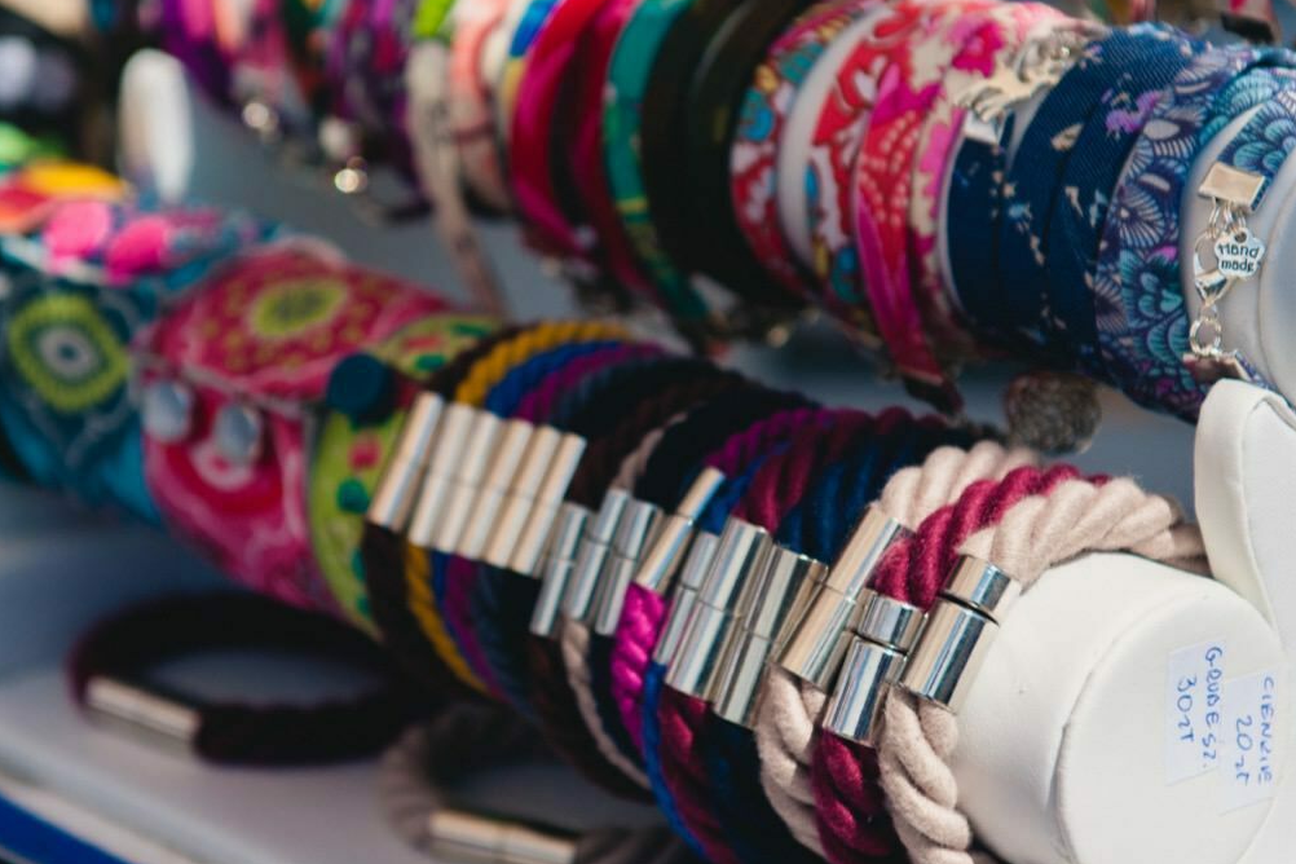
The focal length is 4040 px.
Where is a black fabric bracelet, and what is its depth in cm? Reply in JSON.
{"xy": [236, 723], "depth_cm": 73.1}
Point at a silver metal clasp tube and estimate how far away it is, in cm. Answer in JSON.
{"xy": [837, 599], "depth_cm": 59.3}
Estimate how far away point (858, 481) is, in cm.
60.7
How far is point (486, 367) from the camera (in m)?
0.673
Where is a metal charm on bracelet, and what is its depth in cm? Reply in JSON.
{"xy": [1221, 264], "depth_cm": 57.1}
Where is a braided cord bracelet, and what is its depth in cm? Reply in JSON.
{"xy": [710, 739], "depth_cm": 61.0}
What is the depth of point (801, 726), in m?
0.592
